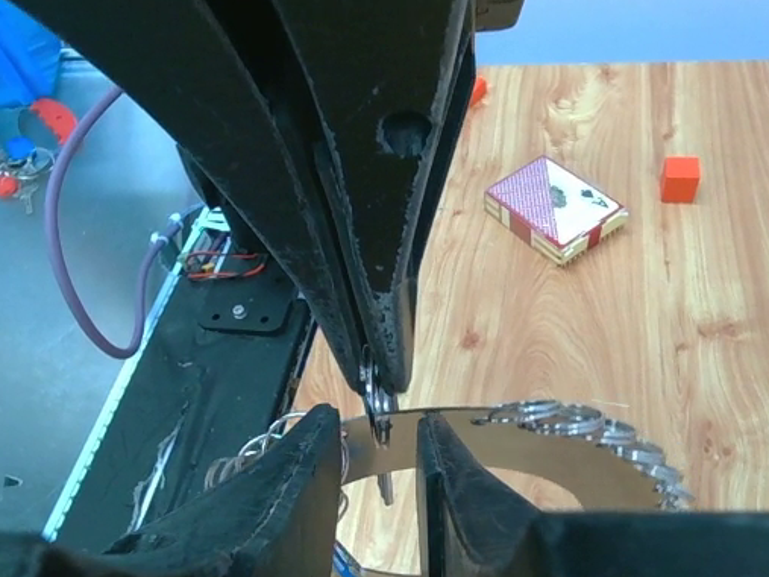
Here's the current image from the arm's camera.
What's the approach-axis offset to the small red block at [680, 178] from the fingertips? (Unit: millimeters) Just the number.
337

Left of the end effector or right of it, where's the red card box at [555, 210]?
right

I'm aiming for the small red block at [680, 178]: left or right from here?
right

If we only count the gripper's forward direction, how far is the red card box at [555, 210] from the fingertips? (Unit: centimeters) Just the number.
31.8

